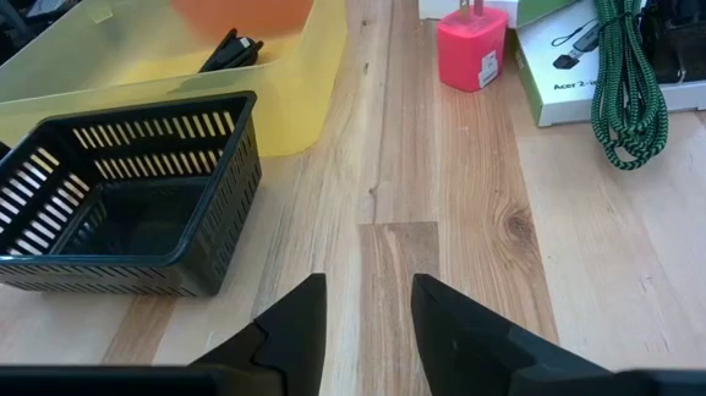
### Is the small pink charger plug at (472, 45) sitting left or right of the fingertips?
Right.

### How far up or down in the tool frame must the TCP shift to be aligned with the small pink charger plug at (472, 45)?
2.9 inches up.

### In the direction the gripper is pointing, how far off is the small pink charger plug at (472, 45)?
6.2 inches.

